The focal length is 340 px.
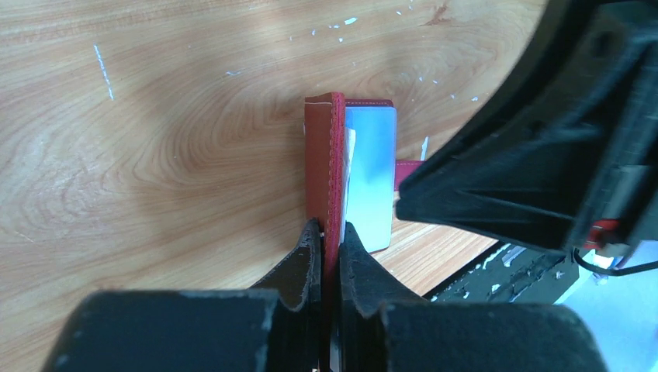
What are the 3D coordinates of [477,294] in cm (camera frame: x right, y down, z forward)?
(13.4, 9.9, 31.3)

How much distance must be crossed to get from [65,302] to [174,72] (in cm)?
11.6

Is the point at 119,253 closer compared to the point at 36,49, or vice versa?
the point at 36,49

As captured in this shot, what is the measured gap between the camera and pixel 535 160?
0.13m

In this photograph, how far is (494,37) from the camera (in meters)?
0.27

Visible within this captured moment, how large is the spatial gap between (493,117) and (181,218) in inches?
6.18

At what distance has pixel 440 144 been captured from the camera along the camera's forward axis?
0.834 ft

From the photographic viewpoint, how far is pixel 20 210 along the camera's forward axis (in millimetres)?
137

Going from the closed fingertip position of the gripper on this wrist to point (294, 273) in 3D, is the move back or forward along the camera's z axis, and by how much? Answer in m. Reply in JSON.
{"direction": "back", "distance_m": 0.063}

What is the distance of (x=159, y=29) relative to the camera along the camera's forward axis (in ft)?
0.49

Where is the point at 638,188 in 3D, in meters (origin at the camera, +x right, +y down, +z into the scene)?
(0.110, 0.000, 0.120)

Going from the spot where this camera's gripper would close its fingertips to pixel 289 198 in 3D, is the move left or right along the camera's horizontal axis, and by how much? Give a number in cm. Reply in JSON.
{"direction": "left", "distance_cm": 2.6}

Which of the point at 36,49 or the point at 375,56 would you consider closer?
the point at 36,49

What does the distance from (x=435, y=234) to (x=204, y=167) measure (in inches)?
7.23

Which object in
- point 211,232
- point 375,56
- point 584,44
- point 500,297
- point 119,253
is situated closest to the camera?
point 584,44

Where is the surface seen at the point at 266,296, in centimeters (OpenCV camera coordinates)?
(-0.7, 1.1, 3.4)

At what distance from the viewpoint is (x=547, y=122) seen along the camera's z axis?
11.9cm

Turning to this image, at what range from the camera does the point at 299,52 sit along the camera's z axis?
0.611 ft

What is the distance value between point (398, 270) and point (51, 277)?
0.21 m

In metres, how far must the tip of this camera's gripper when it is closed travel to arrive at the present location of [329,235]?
0.04

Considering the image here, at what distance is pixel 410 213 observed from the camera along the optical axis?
6.60 inches

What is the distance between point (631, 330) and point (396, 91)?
635 mm

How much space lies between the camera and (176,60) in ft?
0.51

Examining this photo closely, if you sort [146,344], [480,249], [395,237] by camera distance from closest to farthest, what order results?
[146,344], [395,237], [480,249]

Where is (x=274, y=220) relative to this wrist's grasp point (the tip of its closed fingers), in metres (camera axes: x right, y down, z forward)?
(-0.034, 0.001, 0.046)

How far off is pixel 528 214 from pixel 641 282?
0.58 meters
